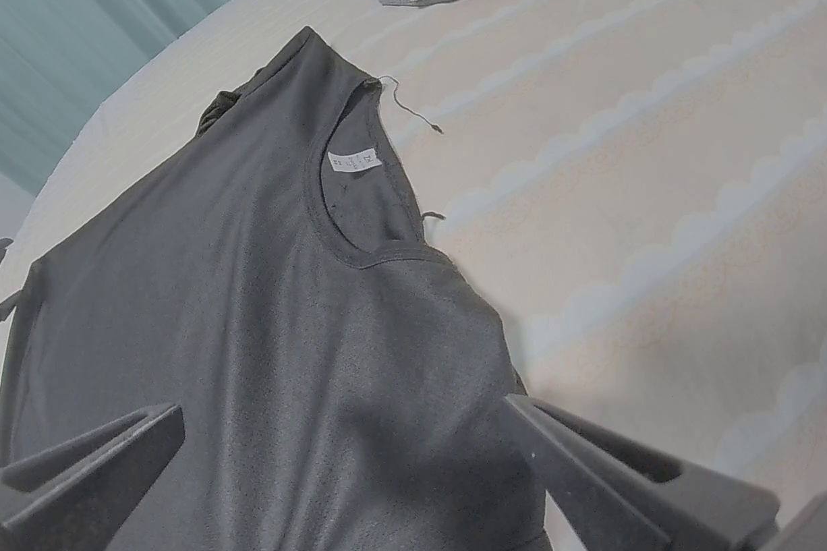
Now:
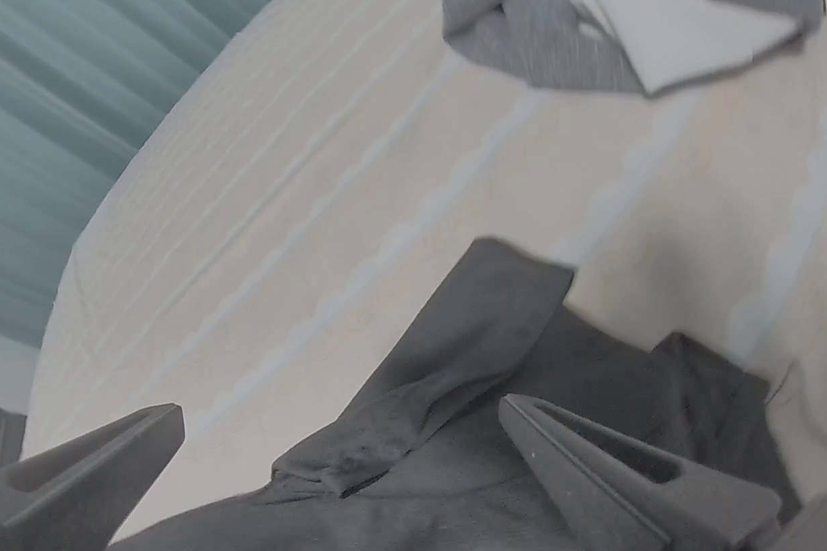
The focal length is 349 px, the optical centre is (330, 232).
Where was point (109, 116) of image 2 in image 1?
[159, 3]
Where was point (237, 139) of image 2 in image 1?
[248, 26]
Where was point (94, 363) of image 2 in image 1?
[105, 154]
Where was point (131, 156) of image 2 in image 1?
[168, 41]
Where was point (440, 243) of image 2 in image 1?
hidden
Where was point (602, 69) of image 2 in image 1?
out of view
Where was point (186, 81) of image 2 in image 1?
out of view
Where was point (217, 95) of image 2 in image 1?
[248, 1]
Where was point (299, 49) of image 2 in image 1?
out of view
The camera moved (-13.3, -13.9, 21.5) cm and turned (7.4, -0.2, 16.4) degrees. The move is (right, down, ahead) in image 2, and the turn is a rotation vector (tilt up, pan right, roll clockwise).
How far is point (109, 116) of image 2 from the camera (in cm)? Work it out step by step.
Match in image 1: (159, 3)
Lens distortion: too large to triangulate
Estimated depth ≈ 115.2 cm
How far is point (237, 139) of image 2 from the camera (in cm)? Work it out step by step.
Match in image 1: (248, 26)
Lens distortion: too large to triangulate
Estimated depth ≈ 45.4 cm
